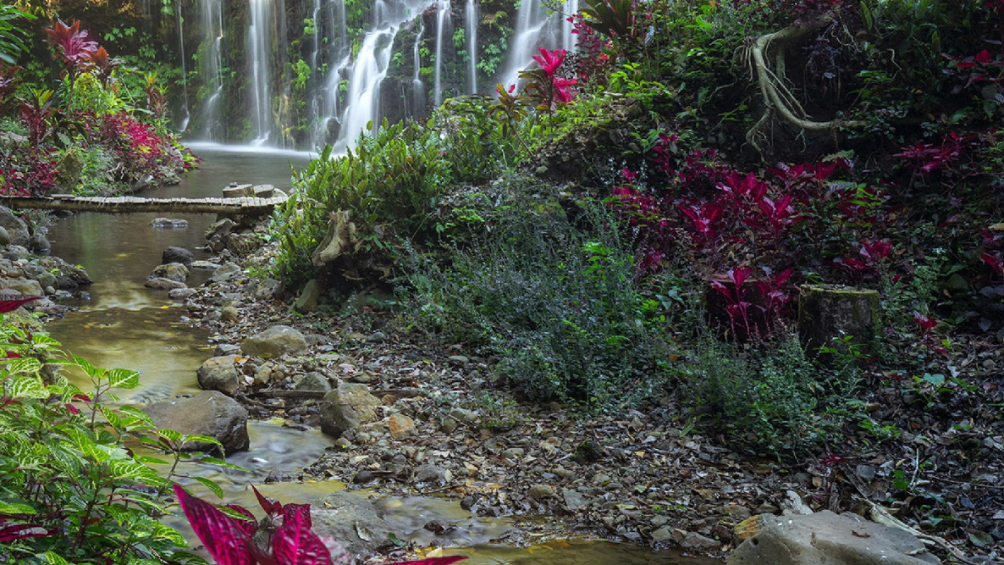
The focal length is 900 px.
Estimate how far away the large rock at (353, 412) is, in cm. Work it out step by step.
Opposite edges: (321, 403), (380, 403)
Actual span ≈ 27.8 cm
Span in the image = 380 - 321 = 59 px
Distance from the camera = focal length × actual span / span in the image = 900 × 27.8 / 59 = 424.1 cm
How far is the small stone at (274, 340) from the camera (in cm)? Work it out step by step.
Opposite edges: (240, 345), (305, 338)
Actual span ≈ 38.0 cm
Span in the image = √((305 - 240)² + (345 - 338)²) = 65 px
Distance from the camera = focal length × actual span / span in the image = 900 × 38.0 / 65 = 526.2 cm
